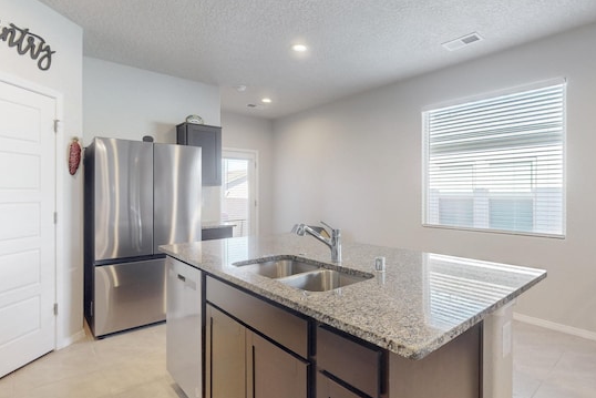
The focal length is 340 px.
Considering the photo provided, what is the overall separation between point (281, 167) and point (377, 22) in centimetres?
371

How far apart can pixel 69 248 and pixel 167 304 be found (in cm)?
131

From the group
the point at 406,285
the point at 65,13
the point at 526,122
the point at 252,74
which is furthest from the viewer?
the point at 252,74

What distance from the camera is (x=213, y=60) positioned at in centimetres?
366

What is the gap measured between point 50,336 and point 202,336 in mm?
1701

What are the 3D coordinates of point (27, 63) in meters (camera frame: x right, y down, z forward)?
(-2.03, -1.01, 2.44)

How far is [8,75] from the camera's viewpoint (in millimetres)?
2278

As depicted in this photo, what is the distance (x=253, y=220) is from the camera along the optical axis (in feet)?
20.6

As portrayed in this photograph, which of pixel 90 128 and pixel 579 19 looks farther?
pixel 90 128

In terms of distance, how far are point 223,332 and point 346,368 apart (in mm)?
827

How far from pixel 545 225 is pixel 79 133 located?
4.36m

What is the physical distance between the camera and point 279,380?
4.34ft

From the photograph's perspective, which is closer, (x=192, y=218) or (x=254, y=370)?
(x=254, y=370)

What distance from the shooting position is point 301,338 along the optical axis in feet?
4.01

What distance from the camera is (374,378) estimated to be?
973mm

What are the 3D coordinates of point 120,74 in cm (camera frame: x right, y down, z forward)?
(-202, -141, 375)

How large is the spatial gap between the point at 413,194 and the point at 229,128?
3.32 m

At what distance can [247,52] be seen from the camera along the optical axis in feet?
11.4

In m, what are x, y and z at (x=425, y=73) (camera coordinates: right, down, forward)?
(1.51, -1.49, 4.13)

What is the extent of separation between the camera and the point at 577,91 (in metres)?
3.10

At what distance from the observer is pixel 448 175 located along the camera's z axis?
13.3ft

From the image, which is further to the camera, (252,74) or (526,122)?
(252,74)

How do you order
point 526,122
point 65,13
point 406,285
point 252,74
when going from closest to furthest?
1. point 406,285
2. point 65,13
3. point 526,122
4. point 252,74
